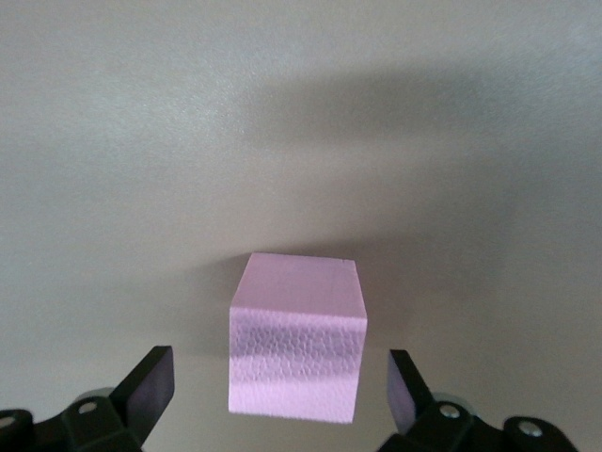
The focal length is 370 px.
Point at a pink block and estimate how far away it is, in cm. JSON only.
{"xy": [297, 311], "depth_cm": 15.6}
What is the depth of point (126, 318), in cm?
22.9
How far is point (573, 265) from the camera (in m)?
0.210
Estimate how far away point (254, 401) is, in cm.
17.0
